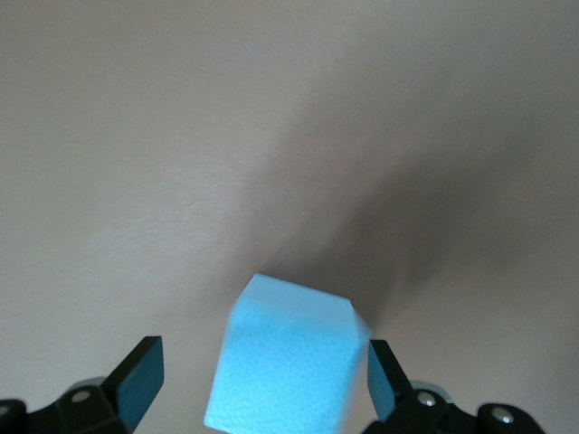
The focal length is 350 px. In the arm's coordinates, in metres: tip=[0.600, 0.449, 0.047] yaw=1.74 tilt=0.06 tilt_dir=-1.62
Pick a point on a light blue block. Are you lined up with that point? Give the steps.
Light blue block: pixel (296, 341)
Where the gripper would land: (268, 345)
Gap right in the picture ≈ 0.013 m
Gap up in the picture ≈ 0.008 m
Picture right, in the arm's axes = (cos(yaw), sin(yaw)) = (cos(1.74), sin(1.74)) = (-0.168, 0.986)
Picture up, in the arm's axes = (-sin(yaw), cos(yaw)) = (-0.986, -0.168)
Move = gap right × picture right + gap up × picture up = 0.013 × (-0.168, 0.986) + 0.008 × (-0.986, -0.168) = (-0.010, 0.011) m
New position = tip + move = (0.600, 0.449) + (-0.010, 0.011) = (0.590, 0.460) m
Distance to move = √((-0.010)² + 0.011²) = 0.015 m
Lined up (within 0.02 m)? 0.015 < 0.02, so yes
